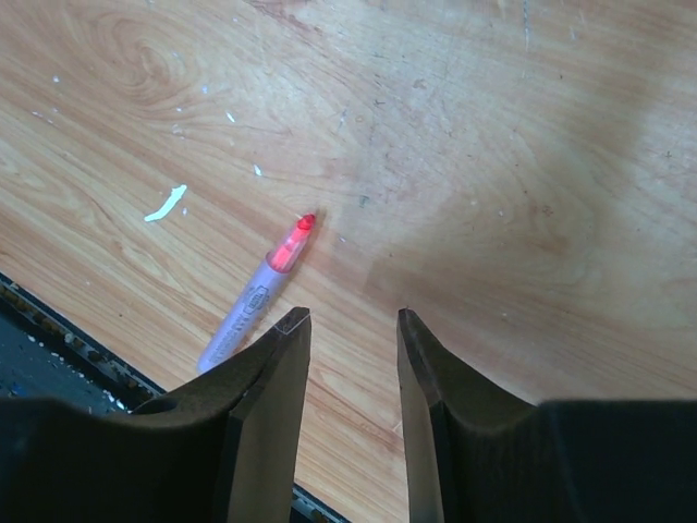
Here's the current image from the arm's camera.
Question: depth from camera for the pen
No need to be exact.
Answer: 18 cm

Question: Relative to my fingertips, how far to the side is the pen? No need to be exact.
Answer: left: 3 cm

